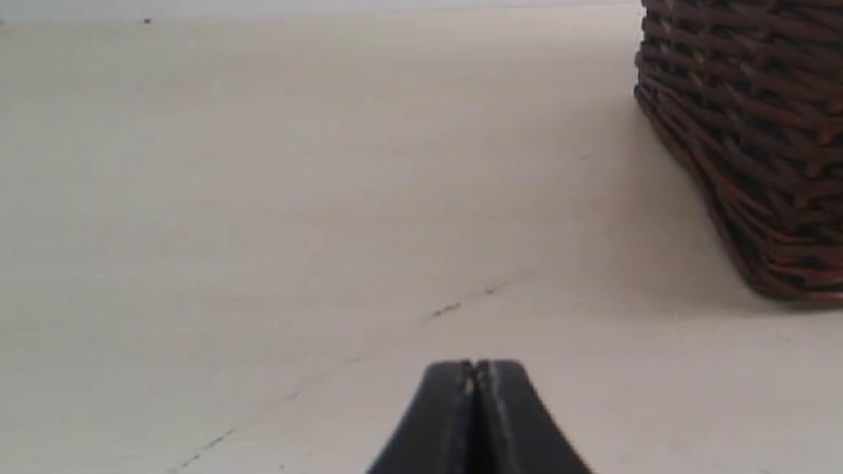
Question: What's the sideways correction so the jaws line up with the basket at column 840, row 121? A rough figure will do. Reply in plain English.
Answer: Best guess: 15 centimetres right.

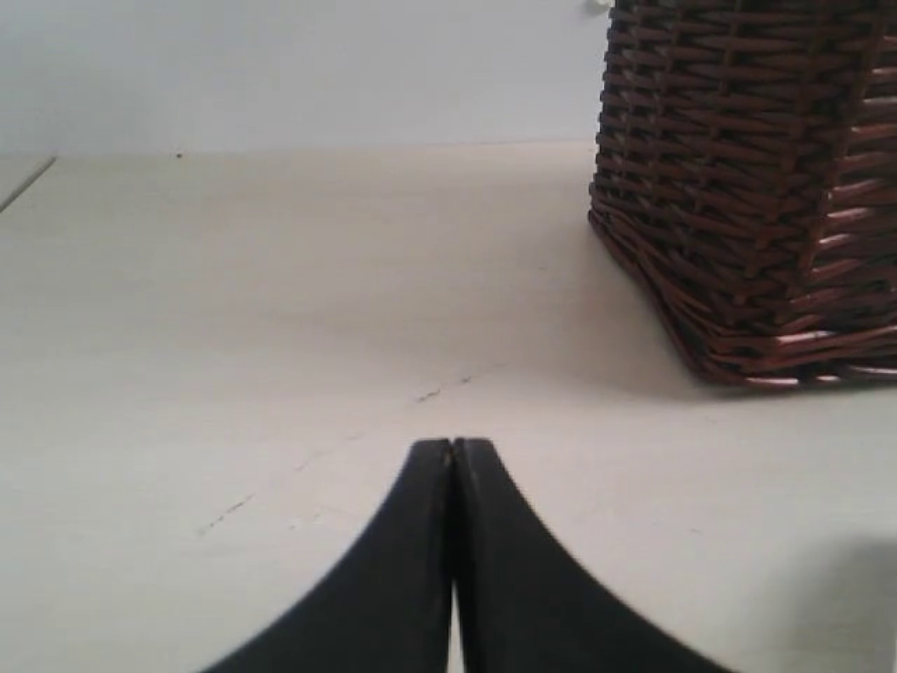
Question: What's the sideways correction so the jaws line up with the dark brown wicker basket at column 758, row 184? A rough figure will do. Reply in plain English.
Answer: Best guess: 15 centimetres right.

